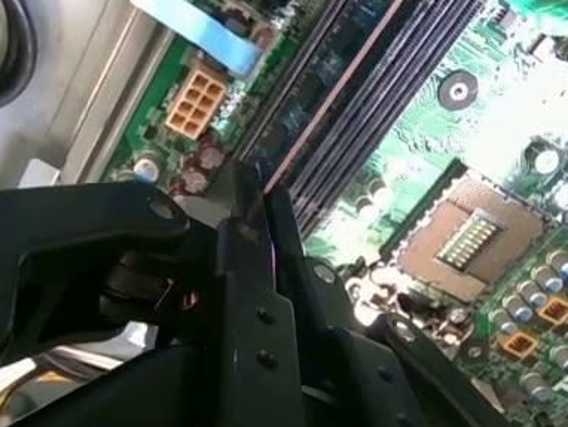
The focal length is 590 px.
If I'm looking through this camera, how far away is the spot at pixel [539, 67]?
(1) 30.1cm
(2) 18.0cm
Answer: (2) 18.0cm
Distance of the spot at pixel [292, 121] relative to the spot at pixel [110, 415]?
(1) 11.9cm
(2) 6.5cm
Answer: (1) 11.9cm
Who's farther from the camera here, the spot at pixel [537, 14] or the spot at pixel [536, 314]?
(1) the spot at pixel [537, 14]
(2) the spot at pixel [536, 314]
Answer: (2) the spot at pixel [536, 314]
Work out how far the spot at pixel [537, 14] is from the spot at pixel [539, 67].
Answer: 1.6cm.
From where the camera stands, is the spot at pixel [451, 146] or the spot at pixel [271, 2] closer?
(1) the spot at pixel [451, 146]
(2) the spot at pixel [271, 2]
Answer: (2) the spot at pixel [271, 2]
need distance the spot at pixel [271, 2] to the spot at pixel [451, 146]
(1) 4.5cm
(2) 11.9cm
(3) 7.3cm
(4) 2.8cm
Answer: (3) 7.3cm
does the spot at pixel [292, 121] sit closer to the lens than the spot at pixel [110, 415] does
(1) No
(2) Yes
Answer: (1) No
